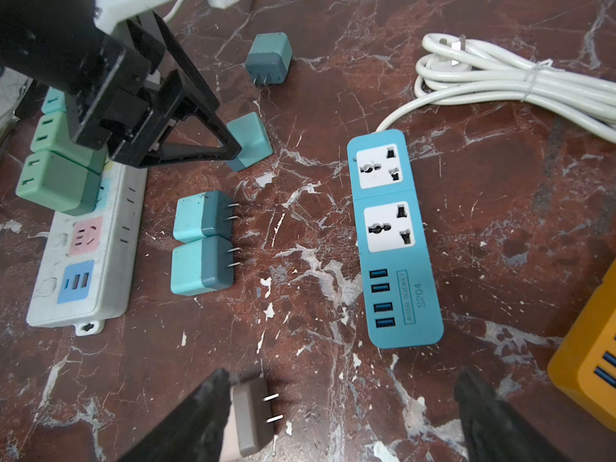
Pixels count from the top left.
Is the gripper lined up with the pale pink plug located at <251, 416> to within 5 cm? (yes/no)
No
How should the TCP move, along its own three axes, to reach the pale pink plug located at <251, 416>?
Left by 6.2 cm, down by 9.7 cm, forward by 4.4 cm
